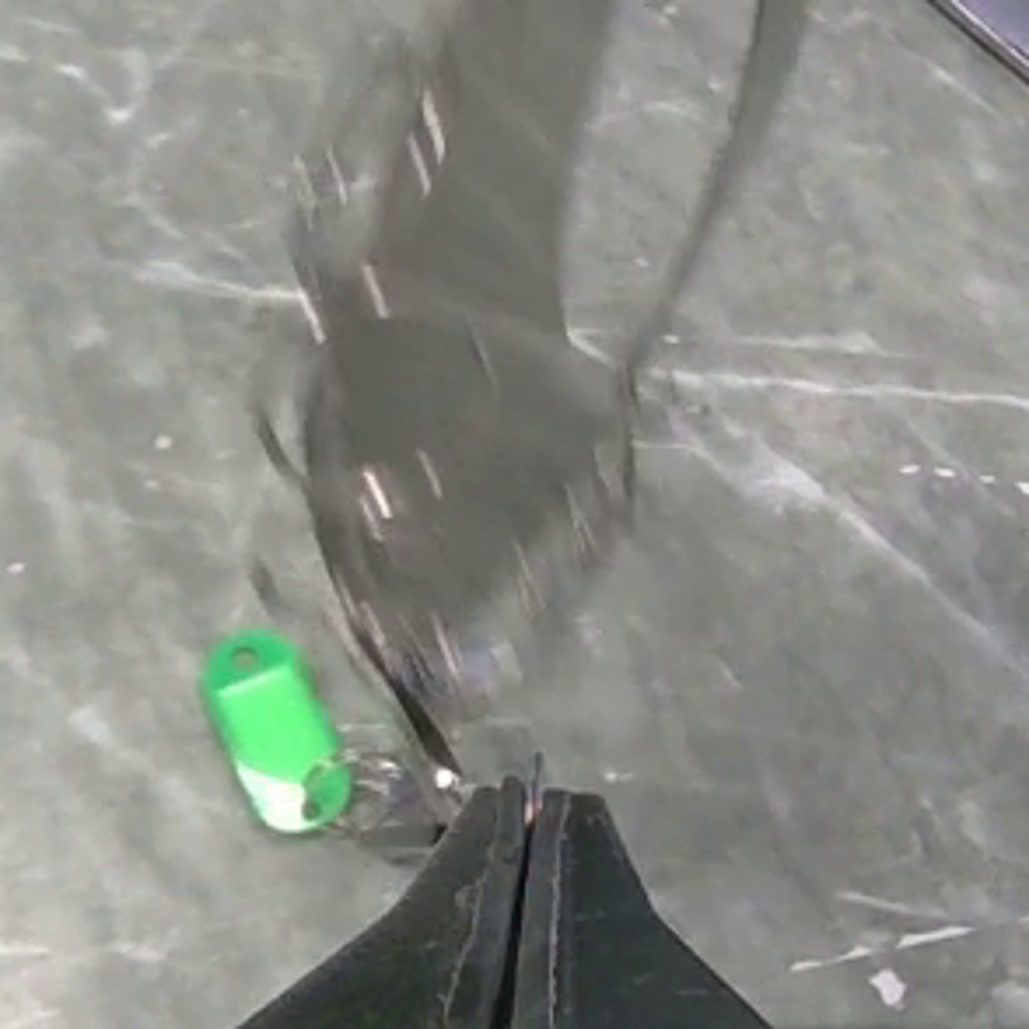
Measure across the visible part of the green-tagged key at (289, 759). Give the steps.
Physical size ≈ 4.9 cm
Opposite edges: (228, 637), (324, 828)
Size in the image = √((324 − 228)² + (828 − 637)²) = 214 px
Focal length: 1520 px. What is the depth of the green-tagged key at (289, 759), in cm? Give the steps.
Depth = focal length × physical size / size in the image = 1520 × 4.9 / 214 = 34.8 cm
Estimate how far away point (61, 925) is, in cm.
32.3
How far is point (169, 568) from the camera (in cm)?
35.0
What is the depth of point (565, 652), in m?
0.35
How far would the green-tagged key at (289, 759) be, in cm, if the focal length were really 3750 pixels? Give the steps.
Depth = focal length × physical size / size in the image = 3750 × 4.9 / 214 = 85.9 cm
